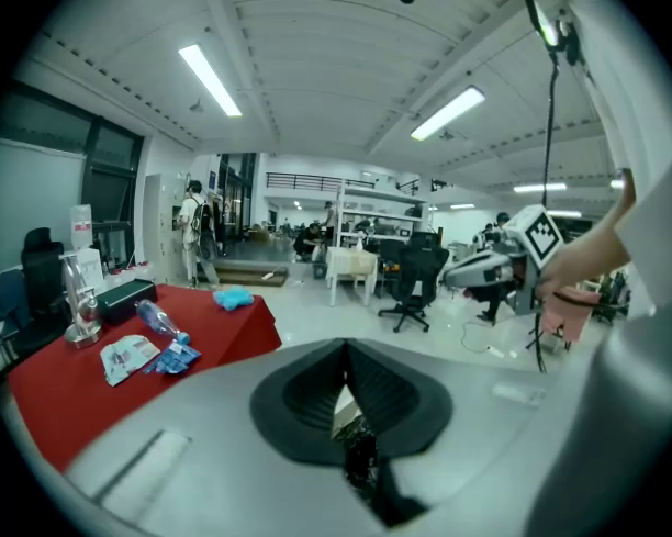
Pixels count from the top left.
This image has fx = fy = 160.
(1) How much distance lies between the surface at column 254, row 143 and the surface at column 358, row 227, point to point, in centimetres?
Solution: It comes to 283.9 cm.
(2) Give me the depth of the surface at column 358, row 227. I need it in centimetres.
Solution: Its depth is about 310.2 cm.
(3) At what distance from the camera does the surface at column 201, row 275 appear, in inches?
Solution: That's 107.9 in.
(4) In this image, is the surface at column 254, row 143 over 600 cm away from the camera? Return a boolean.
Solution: false
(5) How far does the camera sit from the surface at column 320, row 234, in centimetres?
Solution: Depth: 379.5 cm.
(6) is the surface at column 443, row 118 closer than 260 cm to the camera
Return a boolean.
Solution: true
